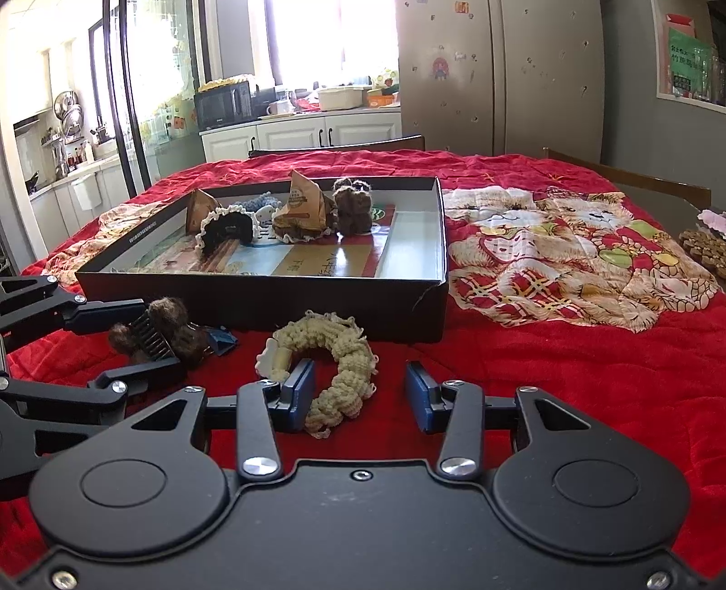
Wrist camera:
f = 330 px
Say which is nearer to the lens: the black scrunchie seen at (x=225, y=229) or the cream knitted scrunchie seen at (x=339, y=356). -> The cream knitted scrunchie
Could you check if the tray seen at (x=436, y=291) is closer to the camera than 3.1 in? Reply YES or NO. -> NO
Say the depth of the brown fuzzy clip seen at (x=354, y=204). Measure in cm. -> 29.2 cm
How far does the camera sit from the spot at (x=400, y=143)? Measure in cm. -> 73.9 cm
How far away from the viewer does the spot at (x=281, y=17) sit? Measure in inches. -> 71.5 in
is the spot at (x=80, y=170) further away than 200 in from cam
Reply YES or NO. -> NO
